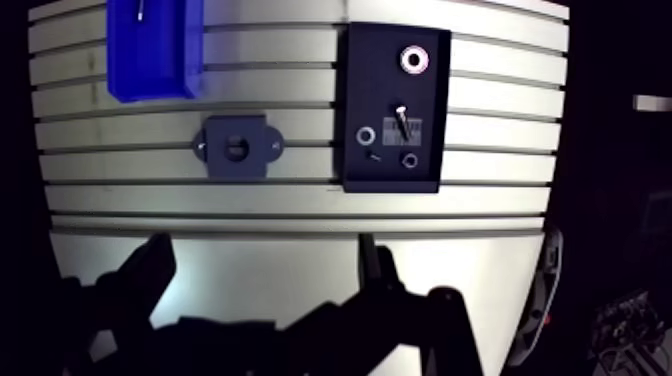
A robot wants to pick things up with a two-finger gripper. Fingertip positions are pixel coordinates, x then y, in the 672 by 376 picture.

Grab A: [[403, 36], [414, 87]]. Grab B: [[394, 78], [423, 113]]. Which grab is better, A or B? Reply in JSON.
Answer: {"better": "A", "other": "misses"}

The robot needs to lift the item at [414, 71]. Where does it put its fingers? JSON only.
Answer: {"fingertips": [[414, 38], [415, 84]]}

